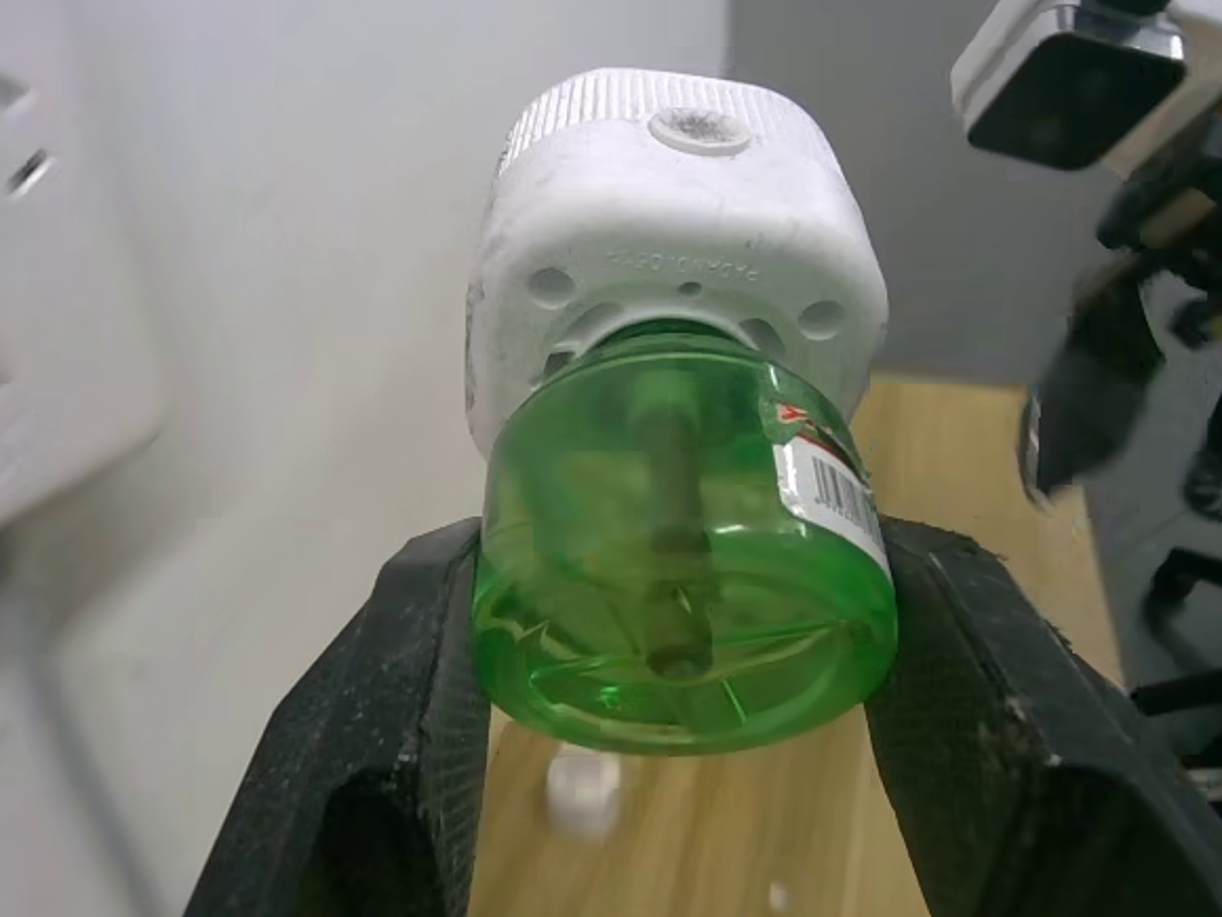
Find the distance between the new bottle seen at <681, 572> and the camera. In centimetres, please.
Roughly 7.2 centimetres from the viewpoint.
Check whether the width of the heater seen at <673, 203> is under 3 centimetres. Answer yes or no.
no
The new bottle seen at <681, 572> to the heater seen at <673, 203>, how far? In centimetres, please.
4.1 centimetres
